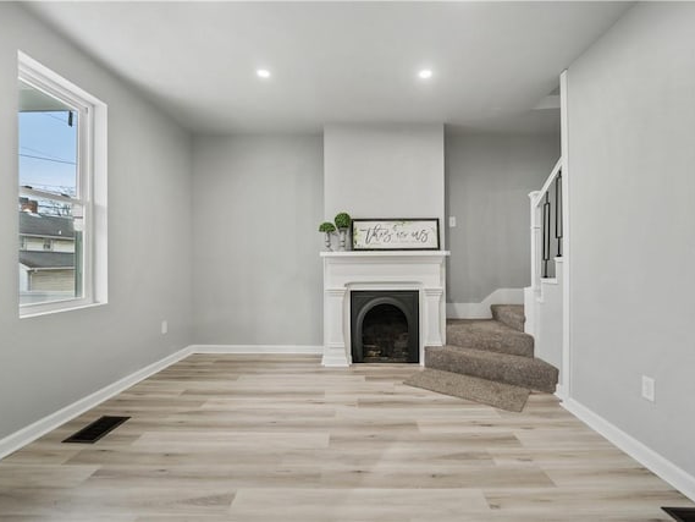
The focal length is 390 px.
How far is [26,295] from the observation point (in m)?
2.38

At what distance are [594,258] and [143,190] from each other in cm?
365

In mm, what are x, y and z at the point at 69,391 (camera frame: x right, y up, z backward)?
(-1842, -865, -2604)

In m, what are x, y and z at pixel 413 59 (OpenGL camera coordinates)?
(0.47, 1.44, -2.77)

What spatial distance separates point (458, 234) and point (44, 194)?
387cm

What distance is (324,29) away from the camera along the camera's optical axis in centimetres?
243

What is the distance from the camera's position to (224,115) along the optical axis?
3.92 m

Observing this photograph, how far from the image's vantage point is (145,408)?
2.81 meters

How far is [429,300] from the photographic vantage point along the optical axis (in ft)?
13.1

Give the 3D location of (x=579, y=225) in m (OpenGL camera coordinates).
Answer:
(1.61, 0.25, -2.67)

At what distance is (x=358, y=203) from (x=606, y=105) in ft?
7.63

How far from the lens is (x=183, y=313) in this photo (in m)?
4.38

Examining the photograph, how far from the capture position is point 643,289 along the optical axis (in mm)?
2067

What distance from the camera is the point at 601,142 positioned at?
2430 mm

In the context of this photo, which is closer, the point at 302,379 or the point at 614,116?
the point at 614,116

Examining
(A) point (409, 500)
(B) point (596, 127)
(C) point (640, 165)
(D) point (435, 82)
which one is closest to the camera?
(A) point (409, 500)

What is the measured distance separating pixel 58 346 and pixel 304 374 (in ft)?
6.34

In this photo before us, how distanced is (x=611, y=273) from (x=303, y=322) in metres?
3.13

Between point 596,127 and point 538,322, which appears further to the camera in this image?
point 538,322

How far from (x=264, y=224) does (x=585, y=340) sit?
340cm

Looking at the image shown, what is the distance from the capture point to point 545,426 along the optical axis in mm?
2476

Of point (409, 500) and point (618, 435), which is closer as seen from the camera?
point (409, 500)

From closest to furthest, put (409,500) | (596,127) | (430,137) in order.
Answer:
1. (409,500)
2. (596,127)
3. (430,137)
